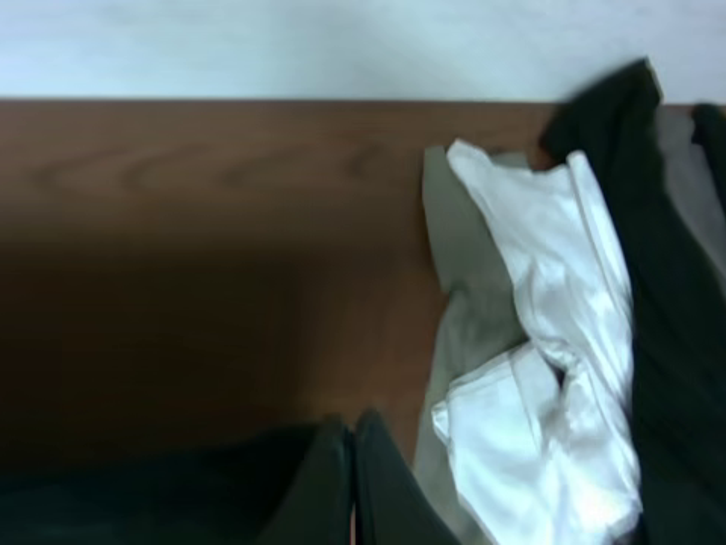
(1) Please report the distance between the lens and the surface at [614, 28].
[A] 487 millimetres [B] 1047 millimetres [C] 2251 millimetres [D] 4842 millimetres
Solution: A
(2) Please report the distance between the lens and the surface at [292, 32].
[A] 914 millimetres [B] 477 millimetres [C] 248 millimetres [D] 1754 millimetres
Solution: B
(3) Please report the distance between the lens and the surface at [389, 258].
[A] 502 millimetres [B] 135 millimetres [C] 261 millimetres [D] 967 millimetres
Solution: A
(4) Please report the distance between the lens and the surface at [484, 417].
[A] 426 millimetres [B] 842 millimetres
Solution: A
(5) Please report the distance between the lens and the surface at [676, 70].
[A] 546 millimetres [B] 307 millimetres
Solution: A
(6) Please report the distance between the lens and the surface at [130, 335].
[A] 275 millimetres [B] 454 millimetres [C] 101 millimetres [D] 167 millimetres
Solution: B
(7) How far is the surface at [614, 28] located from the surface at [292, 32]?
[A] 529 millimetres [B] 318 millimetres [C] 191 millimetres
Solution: B
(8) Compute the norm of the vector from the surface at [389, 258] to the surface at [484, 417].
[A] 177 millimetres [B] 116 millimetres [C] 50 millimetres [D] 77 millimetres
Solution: A
